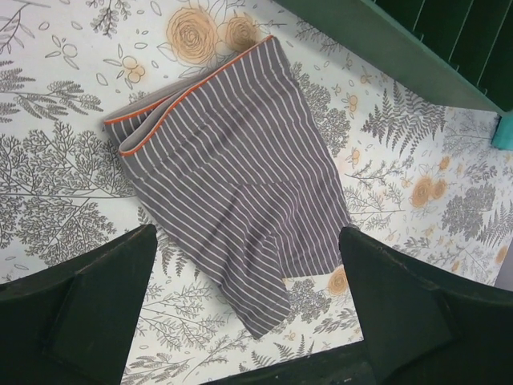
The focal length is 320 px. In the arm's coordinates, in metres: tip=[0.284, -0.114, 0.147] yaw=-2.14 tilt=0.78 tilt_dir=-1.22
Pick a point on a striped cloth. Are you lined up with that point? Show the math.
Striped cloth: at (227, 162)
Going straight down, the gripper lands at: (169, 180)
Error right in the image ≈ 0.048 m
Error up in the image ≈ 0.010 m
Image right, in the arm's axes = (cos(yaw), sin(yaw)) = (cos(-2.14), sin(-2.14)) = (-0.539, -0.842)
Image up, in the arm's axes = (-sin(yaw), cos(yaw)) = (0.842, -0.539)
Move = error right × image right + error up × image up = 0.048 × (-0.539, -0.842) + 0.010 × (0.842, -0.539) = (-0.017, -0.046) m
Goal = tip + move = (0.284, -0.114) + (-0.017, -0.046) = (0.267, -0.160) m
Length of the move = √((-0.017)² + (-0.046)²) = 0.049 m
Lined up (within 0.02 m)? 0.049 ≥ 0.02, so no
